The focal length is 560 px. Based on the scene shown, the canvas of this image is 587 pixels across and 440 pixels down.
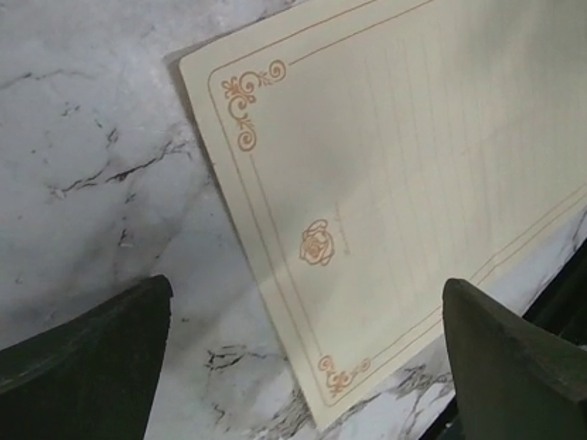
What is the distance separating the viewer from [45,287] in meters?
0.139

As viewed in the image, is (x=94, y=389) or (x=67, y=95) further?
(x=67, y=95)

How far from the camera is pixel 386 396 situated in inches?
9.13

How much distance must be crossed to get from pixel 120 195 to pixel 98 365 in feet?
0.163

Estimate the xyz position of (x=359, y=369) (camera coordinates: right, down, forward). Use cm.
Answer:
(2.6, 5.9, 21.6)

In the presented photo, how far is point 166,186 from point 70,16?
4.6 cm

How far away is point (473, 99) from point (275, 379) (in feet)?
0.407

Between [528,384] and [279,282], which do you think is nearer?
[528,384]

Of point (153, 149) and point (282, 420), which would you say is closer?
point (153, 149)

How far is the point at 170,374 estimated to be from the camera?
0.548 ft

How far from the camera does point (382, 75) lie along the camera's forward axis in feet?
0.574

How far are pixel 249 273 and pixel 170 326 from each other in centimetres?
2.8

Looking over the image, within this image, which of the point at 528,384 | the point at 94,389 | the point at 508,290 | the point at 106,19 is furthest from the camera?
the point at 508,290

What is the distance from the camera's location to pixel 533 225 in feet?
0.833

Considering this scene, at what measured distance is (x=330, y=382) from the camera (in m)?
0.208

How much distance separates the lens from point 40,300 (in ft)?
0.457

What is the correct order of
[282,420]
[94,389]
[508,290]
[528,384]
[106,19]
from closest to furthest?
[528,384], [94,389], [106,19], [282,420], [508,290]

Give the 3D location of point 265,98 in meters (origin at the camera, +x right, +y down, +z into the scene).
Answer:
(-0.008, -0.034, 0.155)

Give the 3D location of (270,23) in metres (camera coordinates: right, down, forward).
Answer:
(-0.006, -0.053, 0.149)

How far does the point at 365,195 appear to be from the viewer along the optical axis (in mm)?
188

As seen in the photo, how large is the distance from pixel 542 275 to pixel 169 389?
0.195 m

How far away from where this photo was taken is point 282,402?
0.198m

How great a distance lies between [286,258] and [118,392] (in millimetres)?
75
